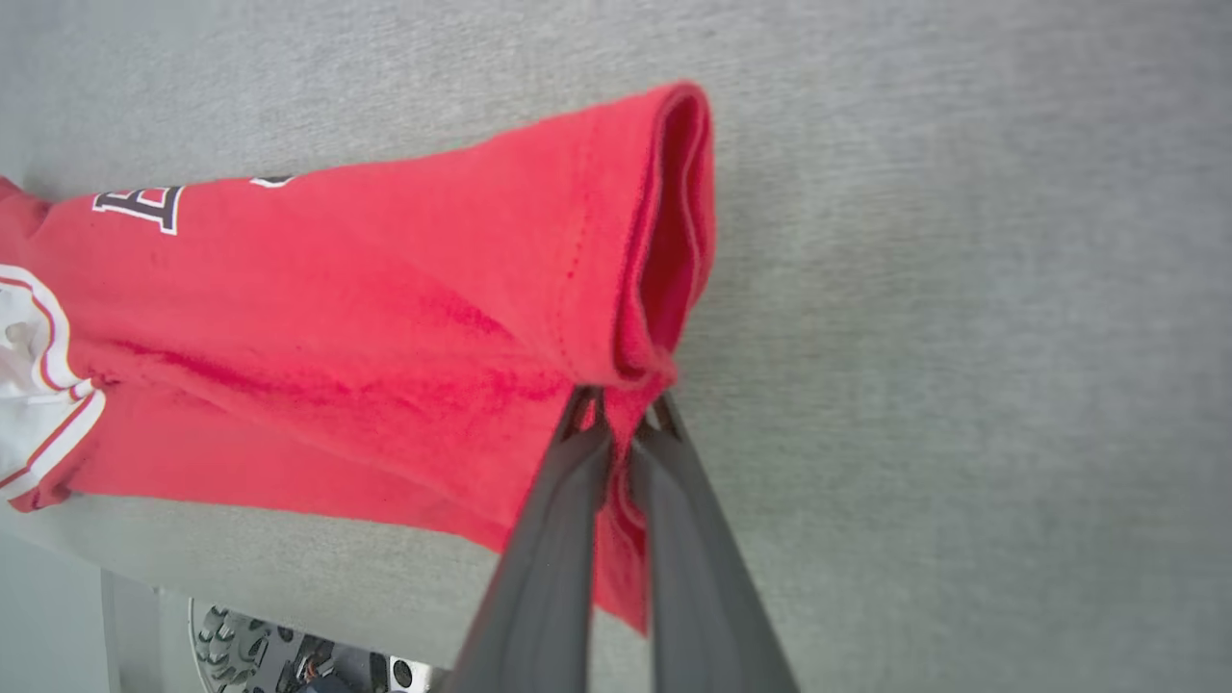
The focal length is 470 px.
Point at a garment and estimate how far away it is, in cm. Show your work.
Location: (322, 333)
Opposite edges: (335, 168), (386, 521)
Size in pixels = √((386 − 335)² + (521 − 168)²) = 357 px
Actual size ≈ 13.2 cm
Distance = focal length × actual size ÷ size in pixels = 470 × 13.2 ÷ 357 = 17.4 cm
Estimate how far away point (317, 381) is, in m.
0.18
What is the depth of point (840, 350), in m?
0.13
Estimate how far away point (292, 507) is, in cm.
19.4
